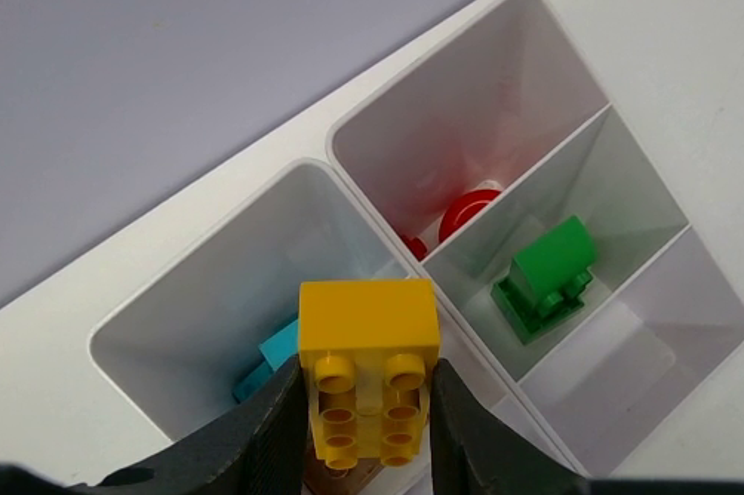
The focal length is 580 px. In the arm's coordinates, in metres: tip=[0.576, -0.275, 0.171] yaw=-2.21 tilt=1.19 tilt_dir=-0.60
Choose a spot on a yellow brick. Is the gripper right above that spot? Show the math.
Yellow brick: at (368, 329)
Spot straight below the gripper: (370, 369)
Error right in the picture: about 0.002 m
Error up in the picture: about 0.005 m
Picture right, in the arm's axes = (cos(yaw), sin(yaw)) = (cos(-2.21), sin(-2.21)) = (-0.597, -0.803)
Picture up, in the arm's axes = (-sin(yaw), cos(yaw)) = (0.803, -0.597)
Move = error right * picture right + error up * picture up = 0.002 * (-0.597, -0.803) + 0.005 * (0.803, -0.597) = (0.003, -0.005) m
New position = tip + move = (0.576, -0.275) + (0.003, -0.005) = (0.579, -0.280) m
Distance to move = sqrt(0.003^2 + (-0.005)^2) = 0.006 m
Lined up (within 0.02 m)? 0.006 < 0.02, so yes
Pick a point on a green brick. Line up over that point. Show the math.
Green brick: at (552, 279)
Spot straight below the gripper: (370, 369)
Error right in the picture: about 0.064 m
Error up in the picture: about 0.054 m
Picture right, in the arm's axes = (cos(yaw), sin(yaw)) = (cos(-2.21), sin(-2.21)) = (-0.597, -0.803)
Picture up, in the arm's axes = (-sin(yaw), cos(yaw)) = (0.803, -0.597)
Move = error right * picture right + error up * picture up = 0.064 * (-0.597, -0.803) + 0.054 * (0.803, -0.597) = (0.005, -0.084) m
New position = tip + move = (0.576, -0.275) + (0.005, -0.084) = (0.581, -0.359) m
Distance to move = sqrt(0.005^2 + (-0.084)^2) = 0.084 m
Lined up before the move (within 0.02 m)? 0.084 >= 0.02, so no
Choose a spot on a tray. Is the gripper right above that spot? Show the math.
Tray: at (643, 412)
Spot straight below the gripper: (370, 369)
Error right in the picture: about 0.116 m
Error up in the picture: about 0.007 m (measured parallel to the ground, though from here the point appears below the landing spot)
Picture right, in the arm's axes = (cos(yaw), sin(yaw)) = (cos(-2.21), sin(-2.21)) = (-0.597, -0.803)
Picture up, in the arm's axes = (-sin(yaw), cos(yaw)) = (0.803, -0.597)
Move = error right * picture right + error up * picture up = 0.116 * (-0.597, -0.803) + 0.007 * (0.803, -0.597) = (-0.064, -0.097) m
New position = tip + move = (0.576, -0.275) + (-0.064, -0.097) = (0.512, -0.372) m
Distance to move = sqrt((-0.064)^2 + (-0.097)^2) = 0.116 m
Lined up (within 0.02 m)? 0.116 >= 0.02, so no
